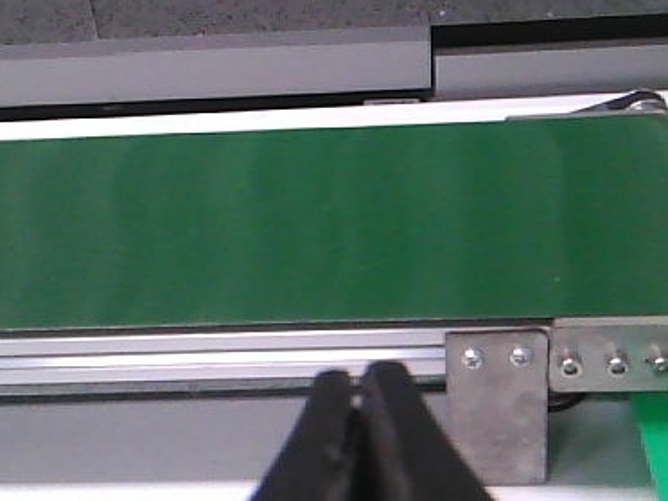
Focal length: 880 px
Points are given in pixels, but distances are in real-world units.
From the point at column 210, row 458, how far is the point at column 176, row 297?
~71 millimetres
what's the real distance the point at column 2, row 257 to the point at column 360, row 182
Just about 145 millimetres.
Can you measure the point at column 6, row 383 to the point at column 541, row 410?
The distance is about 185 millimetres.
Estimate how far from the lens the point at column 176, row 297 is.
Roughly 317 millimetres from the viewpoint.
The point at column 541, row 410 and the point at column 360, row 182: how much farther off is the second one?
73 millimetres.
